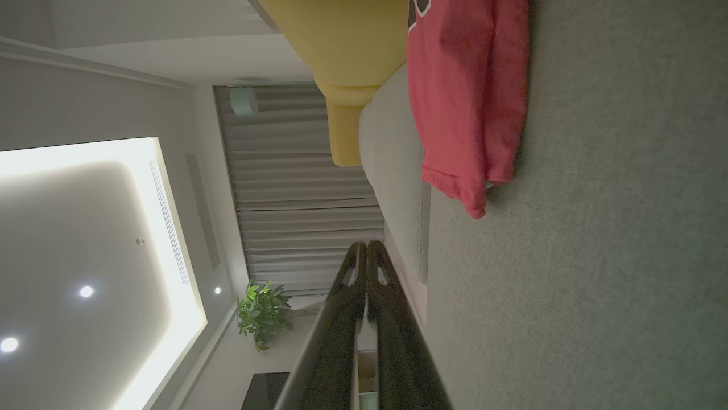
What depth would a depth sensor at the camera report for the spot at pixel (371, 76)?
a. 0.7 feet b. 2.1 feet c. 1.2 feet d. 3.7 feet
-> d.
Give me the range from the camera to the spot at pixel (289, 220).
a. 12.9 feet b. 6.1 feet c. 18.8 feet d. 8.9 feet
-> a.
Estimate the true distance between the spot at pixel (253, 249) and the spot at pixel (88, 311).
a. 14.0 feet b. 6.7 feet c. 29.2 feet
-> b.
